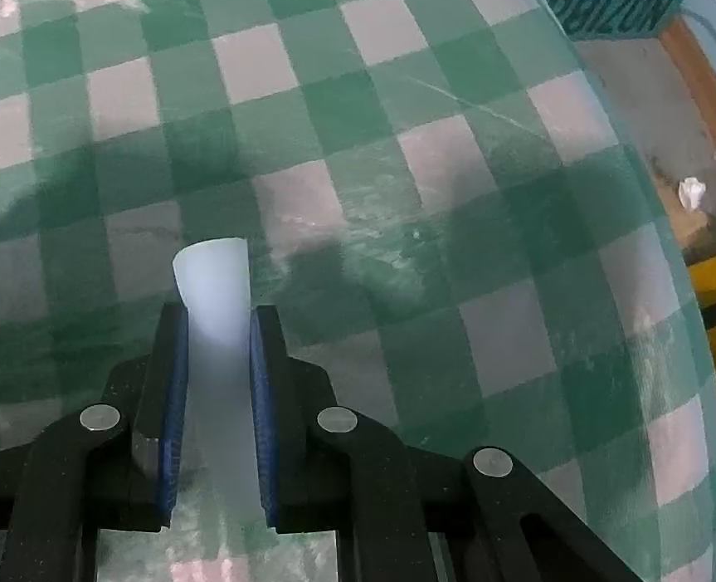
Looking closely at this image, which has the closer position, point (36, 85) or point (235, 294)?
point (235, 294)

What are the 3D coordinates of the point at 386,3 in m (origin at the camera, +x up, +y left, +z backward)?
(0.124, -0.018, -0.202)

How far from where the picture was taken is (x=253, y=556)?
15.9cm

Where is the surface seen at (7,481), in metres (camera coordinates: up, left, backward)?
(-0.033, 0.051, -0.062)

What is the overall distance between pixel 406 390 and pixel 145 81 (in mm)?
163

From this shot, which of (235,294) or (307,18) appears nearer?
(235,294)

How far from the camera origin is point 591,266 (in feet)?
0.591

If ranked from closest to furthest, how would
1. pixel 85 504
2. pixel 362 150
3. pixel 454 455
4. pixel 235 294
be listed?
pixel 85 504
pixel 235 294
pixel 454 455
pixel 362 150

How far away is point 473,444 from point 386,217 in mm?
88

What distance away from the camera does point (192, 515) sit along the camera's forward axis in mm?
160

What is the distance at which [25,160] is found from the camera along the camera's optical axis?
0.178 metres

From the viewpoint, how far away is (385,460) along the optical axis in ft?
0.250

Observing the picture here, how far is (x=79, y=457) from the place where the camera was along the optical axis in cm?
6.5

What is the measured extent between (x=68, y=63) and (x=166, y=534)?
0.201m

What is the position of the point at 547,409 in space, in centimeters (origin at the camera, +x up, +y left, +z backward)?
(-4.4, -7.0, -17.4)

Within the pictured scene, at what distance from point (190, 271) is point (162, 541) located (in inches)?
4.22

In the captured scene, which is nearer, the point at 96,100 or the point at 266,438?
the point at 266,438

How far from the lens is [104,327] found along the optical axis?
0.172m

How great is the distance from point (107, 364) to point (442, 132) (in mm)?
154

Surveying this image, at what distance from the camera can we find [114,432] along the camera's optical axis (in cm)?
7.2

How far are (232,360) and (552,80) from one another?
0.169 m

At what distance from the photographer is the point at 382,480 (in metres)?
0.072

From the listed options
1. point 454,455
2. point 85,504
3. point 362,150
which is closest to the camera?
point 85,504
